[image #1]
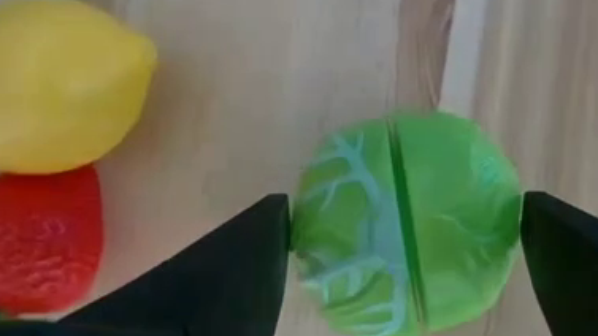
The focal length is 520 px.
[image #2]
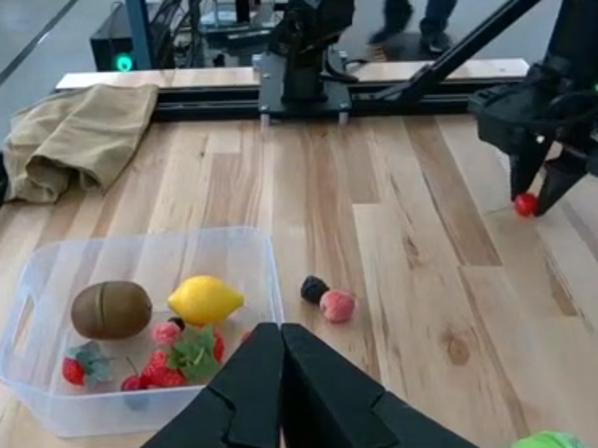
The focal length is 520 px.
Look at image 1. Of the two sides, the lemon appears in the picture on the left.
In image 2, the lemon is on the left.
